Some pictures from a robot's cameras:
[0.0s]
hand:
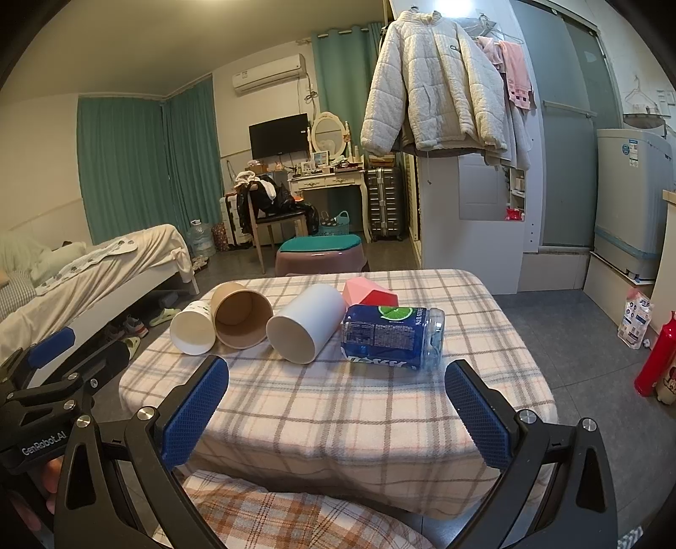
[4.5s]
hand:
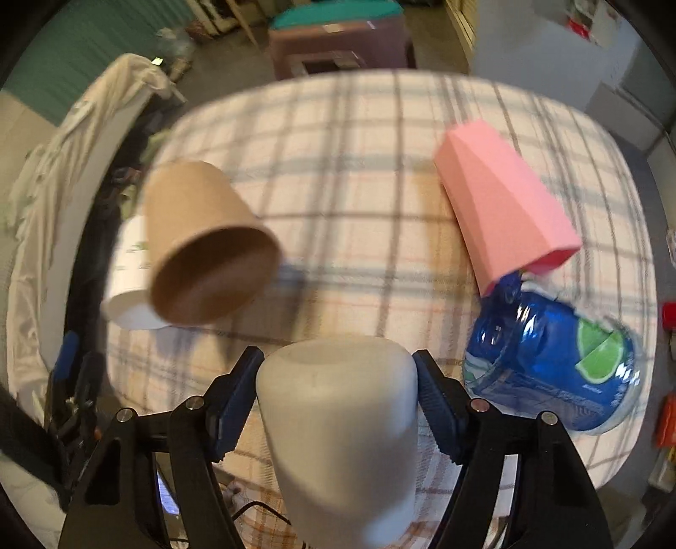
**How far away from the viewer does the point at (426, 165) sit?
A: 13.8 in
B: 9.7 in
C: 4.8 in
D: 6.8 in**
D

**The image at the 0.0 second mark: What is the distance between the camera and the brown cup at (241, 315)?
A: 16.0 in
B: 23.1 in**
A

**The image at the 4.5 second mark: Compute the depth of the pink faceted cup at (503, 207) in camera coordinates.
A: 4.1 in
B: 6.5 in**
A

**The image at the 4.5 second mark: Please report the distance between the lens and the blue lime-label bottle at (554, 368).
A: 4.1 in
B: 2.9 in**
B

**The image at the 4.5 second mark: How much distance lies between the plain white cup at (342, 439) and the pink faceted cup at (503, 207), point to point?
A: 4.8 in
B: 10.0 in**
A

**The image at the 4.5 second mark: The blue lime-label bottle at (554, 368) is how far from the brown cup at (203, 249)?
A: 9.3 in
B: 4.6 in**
A

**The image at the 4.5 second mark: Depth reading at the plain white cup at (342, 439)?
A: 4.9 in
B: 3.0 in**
B

